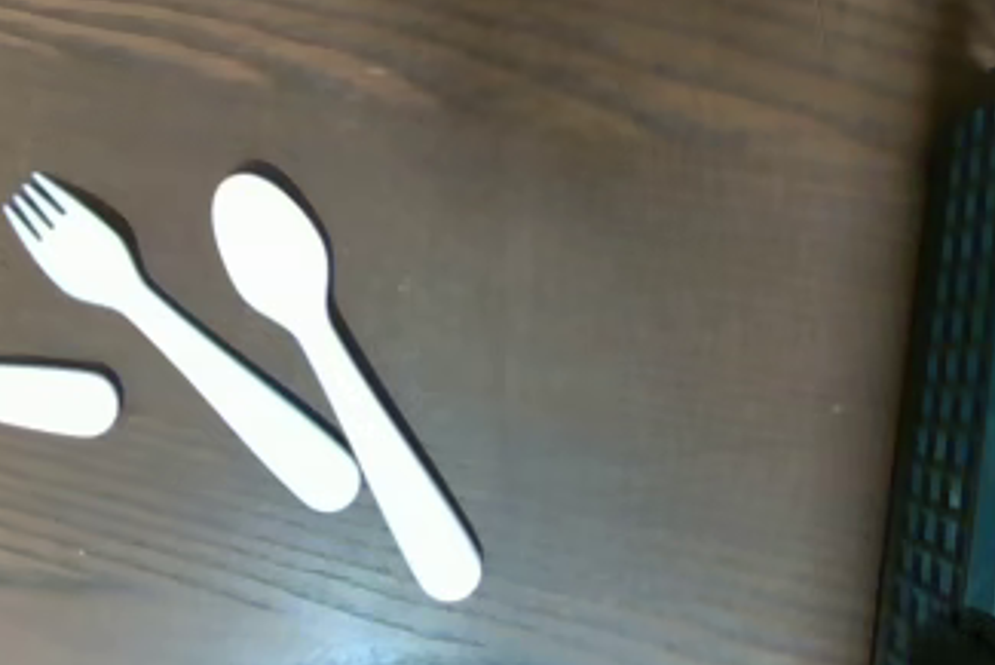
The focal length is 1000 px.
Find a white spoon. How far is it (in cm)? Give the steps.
Location: (270, 240)
Edge pixels: (236, 175), (449, 602)
Size in the image = √((449 - 236)² + (602 - 175)²) = 477 px
Real size ≈ 16.4 cm
Depth = focal length × real size / size in the image = 1000 × 16.4 / 477 = 34.4 cm
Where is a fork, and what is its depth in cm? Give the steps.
Location: (78, 246)
Edge pixels: (17, 191), (348, 504)
Size in the image = √((348 - 17)² + (504 - 191)²) = 456 px
Real size ≈ 16.2 cm
Depth = focal length × real size / size in the image = 1000 × 16.2 / 456 = 35.5 cm
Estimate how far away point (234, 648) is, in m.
0.343
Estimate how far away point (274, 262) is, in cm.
34.3
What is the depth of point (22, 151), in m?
0.356
